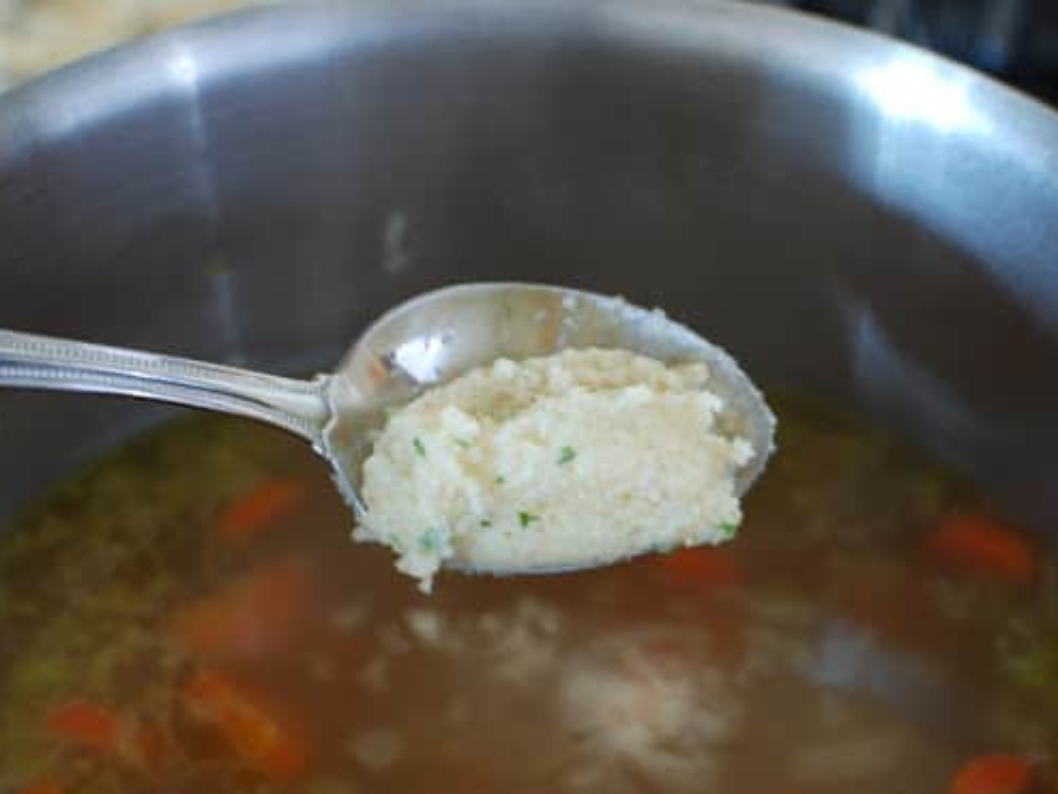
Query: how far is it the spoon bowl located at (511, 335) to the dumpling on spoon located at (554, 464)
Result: Roughly 3.9cm.
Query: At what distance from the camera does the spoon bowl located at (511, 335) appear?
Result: Roughly 38.6cm.
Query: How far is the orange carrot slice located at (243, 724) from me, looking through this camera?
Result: Roughly 38.9cm.
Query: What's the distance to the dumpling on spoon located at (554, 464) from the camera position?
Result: Roughly 35.4cm.
